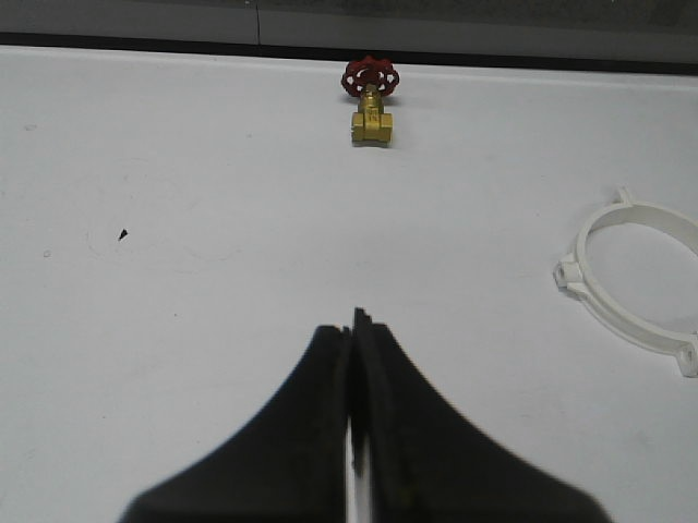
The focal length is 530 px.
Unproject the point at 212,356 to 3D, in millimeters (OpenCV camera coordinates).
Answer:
(-88, 77, 344)

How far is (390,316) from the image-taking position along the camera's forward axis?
371mm

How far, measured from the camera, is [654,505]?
306mm

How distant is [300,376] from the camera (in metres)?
0.095

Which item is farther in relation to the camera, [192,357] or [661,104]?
[661,104]

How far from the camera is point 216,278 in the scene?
0.380 metres

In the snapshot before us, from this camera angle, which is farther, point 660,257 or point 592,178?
point 592,178

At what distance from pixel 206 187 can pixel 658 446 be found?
1.184 ft

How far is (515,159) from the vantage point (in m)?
0.477

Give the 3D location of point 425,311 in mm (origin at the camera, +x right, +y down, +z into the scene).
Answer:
(53, 52, 375)

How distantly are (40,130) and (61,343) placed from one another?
21.1 cm

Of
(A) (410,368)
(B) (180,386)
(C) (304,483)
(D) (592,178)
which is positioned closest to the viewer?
(C) (304,483)

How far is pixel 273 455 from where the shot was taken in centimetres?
6.8

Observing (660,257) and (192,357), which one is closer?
(192,357)

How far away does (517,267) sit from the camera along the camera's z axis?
0.404 meters

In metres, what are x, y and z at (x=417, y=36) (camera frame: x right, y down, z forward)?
(0.068, -0.202, 0.540)

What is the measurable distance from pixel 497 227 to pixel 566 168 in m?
0.101

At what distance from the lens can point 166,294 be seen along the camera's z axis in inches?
14.53

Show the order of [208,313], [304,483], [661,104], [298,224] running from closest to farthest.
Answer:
[304,483] < [208,313] < [298,224] < [661,104]

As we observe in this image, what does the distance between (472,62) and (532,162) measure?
0.152 metres

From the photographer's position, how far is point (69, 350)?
1.116 ft

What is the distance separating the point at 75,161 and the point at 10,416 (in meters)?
0.209
